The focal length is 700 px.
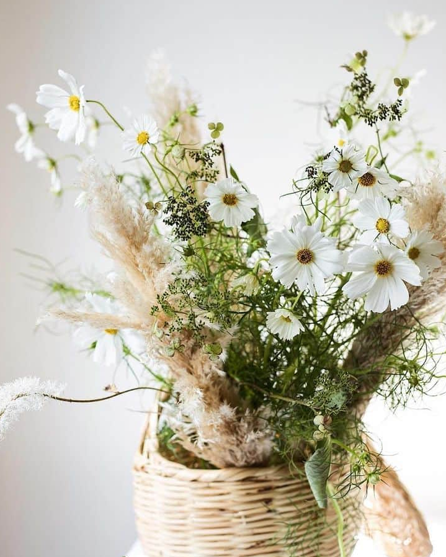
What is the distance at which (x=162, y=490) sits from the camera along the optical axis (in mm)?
747

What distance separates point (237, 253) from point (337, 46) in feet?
1.83

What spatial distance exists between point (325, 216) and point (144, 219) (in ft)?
0.62

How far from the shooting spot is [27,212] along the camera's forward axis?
1242 millimetres

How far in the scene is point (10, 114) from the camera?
1247 mm

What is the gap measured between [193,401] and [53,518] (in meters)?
0.74

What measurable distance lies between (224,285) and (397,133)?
27cm

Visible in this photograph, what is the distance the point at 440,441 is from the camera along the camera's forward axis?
1.16m

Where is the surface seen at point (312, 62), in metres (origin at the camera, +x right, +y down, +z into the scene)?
(0.15, -0.35, 1.17)

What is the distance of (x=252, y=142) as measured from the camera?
1.20m

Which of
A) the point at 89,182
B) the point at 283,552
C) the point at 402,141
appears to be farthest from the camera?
the point at 402,141

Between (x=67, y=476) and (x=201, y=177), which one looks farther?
(x=67, y=476)

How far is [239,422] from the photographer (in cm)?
72

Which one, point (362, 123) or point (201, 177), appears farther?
point (362, 123)

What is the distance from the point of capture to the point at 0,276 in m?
1.25

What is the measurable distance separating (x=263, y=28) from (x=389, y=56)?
8.3 inches

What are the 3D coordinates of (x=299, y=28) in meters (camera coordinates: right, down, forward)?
(0.12, -0.40, 1.18)

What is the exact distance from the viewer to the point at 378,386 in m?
0.77

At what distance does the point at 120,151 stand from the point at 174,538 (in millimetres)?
701

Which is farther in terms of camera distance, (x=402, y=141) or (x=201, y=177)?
(x=402, y=141)

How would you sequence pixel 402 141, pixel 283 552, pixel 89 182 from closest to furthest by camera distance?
pixel 89 182 → pixel 283 552 → pixel 402 141

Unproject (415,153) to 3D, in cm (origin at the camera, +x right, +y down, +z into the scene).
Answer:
(30, -19, 111)

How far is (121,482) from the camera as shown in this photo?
1246mm
